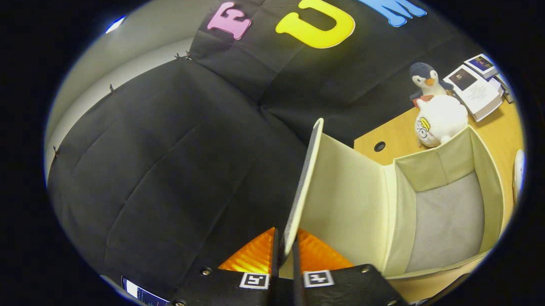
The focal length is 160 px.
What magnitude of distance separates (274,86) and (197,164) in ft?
2.015

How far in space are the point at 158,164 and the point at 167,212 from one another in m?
0.243

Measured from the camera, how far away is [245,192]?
71.6 cm

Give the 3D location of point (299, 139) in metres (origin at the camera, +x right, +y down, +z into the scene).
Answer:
(0.158, -0.093, 0.974)

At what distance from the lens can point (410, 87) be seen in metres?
0.483

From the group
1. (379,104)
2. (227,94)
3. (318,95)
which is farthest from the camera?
(227,94)

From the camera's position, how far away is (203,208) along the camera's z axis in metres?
0.605

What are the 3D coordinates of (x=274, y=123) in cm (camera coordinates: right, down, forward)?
(0.7, -19.9, 95.4)

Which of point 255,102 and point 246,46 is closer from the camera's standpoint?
point 246,46

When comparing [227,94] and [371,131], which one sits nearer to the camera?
[371,131]

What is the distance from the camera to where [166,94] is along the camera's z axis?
76.2 cm

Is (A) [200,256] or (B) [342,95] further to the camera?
(B) [342,95]

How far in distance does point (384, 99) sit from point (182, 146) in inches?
38.19

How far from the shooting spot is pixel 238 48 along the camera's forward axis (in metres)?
0.767

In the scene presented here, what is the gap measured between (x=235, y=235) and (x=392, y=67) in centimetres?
108.2

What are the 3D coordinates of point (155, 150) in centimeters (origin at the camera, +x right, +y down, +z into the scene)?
(-54.0, -2.6, 62.1)

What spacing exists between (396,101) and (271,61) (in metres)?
0.665

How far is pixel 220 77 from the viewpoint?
3.188ft

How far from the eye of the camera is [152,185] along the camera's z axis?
0.550 m

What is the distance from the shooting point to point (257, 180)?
0.767m

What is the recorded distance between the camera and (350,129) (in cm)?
80.7

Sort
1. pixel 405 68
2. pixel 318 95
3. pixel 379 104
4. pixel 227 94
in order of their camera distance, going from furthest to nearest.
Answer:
1. pixel 227 94
2. pixel 318 95
3. pixel 379 104
4. pixel 405 68

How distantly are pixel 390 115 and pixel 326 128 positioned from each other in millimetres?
364
